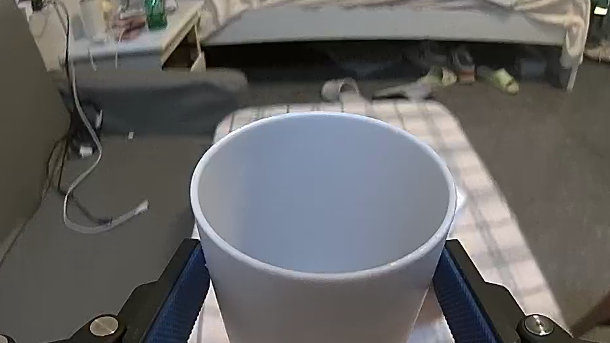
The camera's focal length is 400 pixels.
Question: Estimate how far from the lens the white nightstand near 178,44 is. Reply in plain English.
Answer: That's 143.1 cm.

